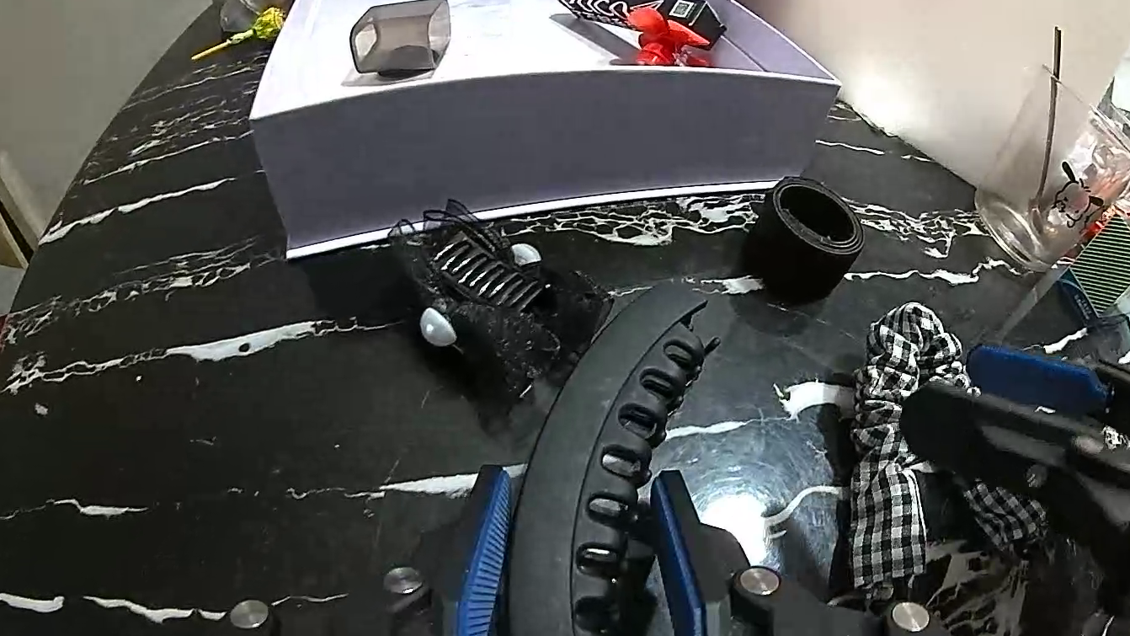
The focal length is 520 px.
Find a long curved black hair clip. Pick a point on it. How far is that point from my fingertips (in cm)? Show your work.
Where the fingertips would meet: at (574, 483), depth ~ 13.1 cm
Long curved black hair clip: at (604, 446), depth ~ 12.2 cm
Forward = object depth - fingertip depth = 12.2 - 13.1 = -0.9 cm
Right of the fingertips ~ 0.7 cm
Down from the fingertips ~ -1.2 cm
Total distance = sqrt(forward**2 + right**2 + down**2) = sqrt((-0.9)**2 + 0.7**2 + (-1.2)**2) = 1.7 cm
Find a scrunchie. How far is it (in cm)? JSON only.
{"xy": [890, 454], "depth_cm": 12.8}
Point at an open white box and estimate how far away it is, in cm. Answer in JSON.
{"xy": [536, 151], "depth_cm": 16.8}
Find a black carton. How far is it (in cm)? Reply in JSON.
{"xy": [606, 2], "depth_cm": 25.9}
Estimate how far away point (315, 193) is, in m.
0.150
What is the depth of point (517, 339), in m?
0.132
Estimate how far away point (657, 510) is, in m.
0.108
